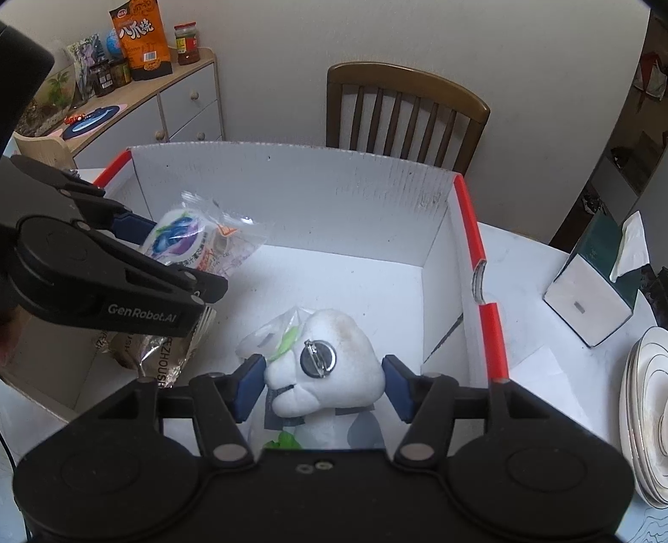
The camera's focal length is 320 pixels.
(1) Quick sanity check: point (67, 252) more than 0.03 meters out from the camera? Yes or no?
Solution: yes
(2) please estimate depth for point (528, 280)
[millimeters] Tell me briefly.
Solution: In camera coordinates, point (528, 280) has a depth of 302 millimeters.
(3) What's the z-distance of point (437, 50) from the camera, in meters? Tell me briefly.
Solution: Seen from the camera, point (437, 50) lies at a depth of 0.677 meters.
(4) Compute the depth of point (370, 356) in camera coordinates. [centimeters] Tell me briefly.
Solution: From the viewpoint of this photo, point (370, 356) is 13.7 centimeters away.
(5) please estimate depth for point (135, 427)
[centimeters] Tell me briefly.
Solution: Seen from the camera, point (135, 427) lies at a depth of 5.4 centimeters.
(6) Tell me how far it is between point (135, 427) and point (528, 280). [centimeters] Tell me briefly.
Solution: The estimated distance from point (528, 280) to point (135, 427) is 35.8 centimeters.
